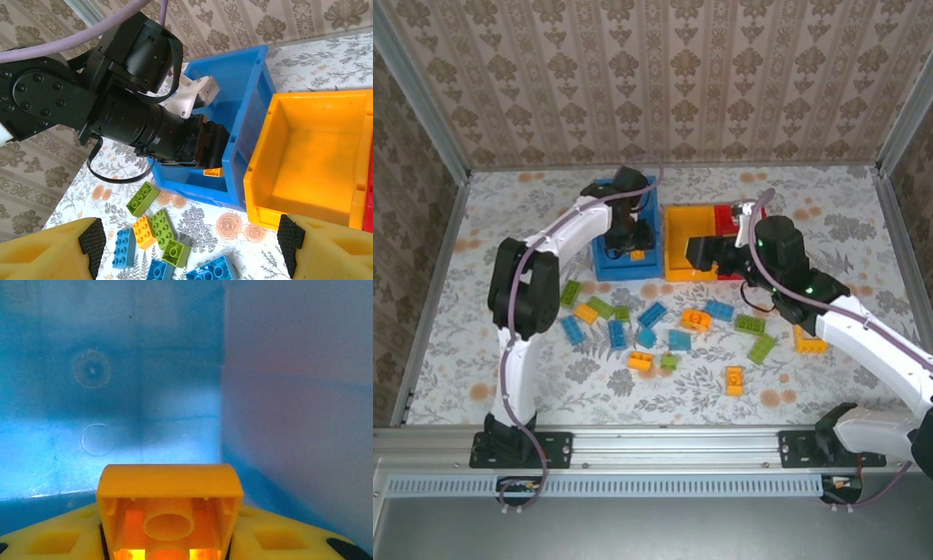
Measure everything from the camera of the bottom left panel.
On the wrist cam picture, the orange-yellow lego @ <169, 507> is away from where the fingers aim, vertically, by 2 centimetres up.
